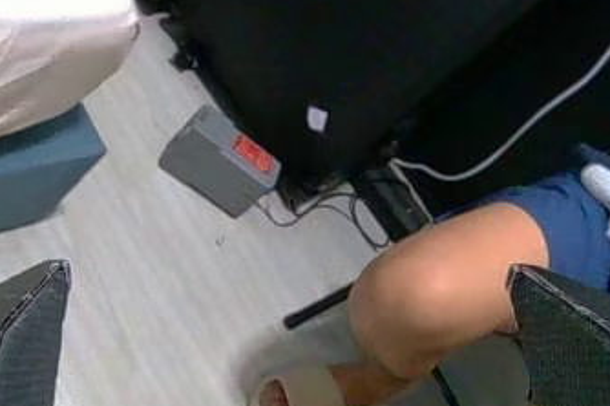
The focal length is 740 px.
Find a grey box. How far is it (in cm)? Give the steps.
Position in the image: (212, 154)
Opposite edges: (181, 131), (259, 198)
Size in pixels = √((259 − 181)² + (198 − 131)²) = 103 px
True size ≈ 17.1 cm
Depth = focal length × true size ÷ size in pixels = 740 × 17.1 ÷ 103 = 122.9 cm
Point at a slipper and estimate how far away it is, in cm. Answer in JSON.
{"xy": [309, 386], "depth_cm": 109.1}
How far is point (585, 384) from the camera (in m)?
0.09
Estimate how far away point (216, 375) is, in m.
1.10
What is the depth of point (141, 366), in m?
1.03
